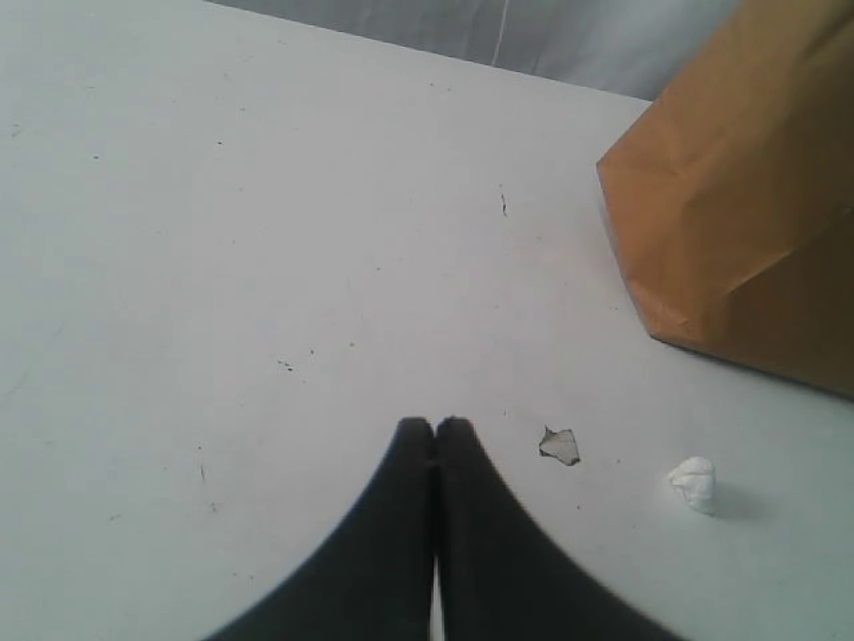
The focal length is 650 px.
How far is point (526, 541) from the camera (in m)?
0.08
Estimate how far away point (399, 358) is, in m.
0.34
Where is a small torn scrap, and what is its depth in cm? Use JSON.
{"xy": [561, 446], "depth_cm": 31.9}
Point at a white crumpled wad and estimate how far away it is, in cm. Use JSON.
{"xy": [694, 485], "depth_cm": 30.5}
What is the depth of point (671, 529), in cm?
29.7
